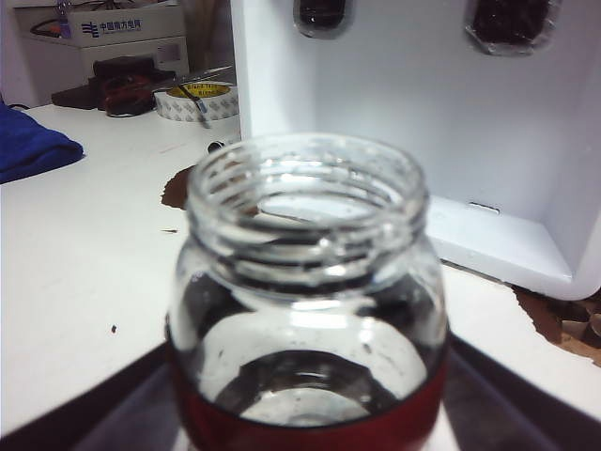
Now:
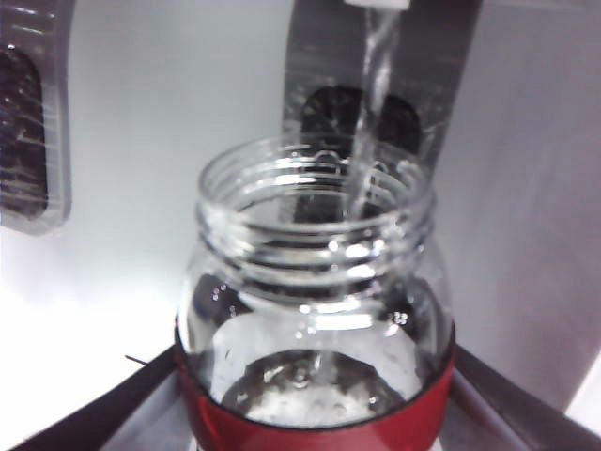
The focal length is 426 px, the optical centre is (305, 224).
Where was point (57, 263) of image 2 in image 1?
[335, 82]
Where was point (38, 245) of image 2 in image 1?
[325, 69]
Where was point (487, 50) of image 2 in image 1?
out of view
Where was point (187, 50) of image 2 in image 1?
out of view
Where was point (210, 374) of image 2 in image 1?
moved
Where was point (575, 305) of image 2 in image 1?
out of view
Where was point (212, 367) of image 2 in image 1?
moved
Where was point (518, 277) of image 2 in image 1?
out of view
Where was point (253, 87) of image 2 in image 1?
out of view
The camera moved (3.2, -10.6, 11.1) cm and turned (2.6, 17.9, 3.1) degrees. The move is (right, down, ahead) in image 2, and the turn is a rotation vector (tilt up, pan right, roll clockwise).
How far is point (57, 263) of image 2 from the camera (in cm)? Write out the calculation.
In image 1: (335, 82)
Lens distortion: small
Without the rotation = (335, 82) rotated by (-2.6, -17.9, -3.1) degrees = (193, 102)
Parallax in y = 102 - 263 = -161 px
Pixels from centre = 102 - 224 = -122 px
Depth = (focal length * move down - pixels from centre * move ahead) / parallax = (426 * (-10.6) - (-122) * 11.1) / (-161) = (-4515.6 - (-1354.2)) / (-161) = -3161.4 / (-161) = 19.6 cm
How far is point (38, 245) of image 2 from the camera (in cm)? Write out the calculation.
In image 1: (325, 69)
Lens distortion: small
Without the rotation = (325, 69) rotated by (-2.6, -17.9, -3.1) degrees = (182, 88)
Parallax in y = 88 - 245 = -157 px
Pixels from centre = 88 - 224 = -136 px
Depth = (focal length * move down - pixels from centre * move ahead) / parallax = (426 * (-10.6) - (-136) * 11.1) / (-157) = (-4515.6 - (-1509.6)) / (-157) = -3006 / (-157) = 19.1 cm
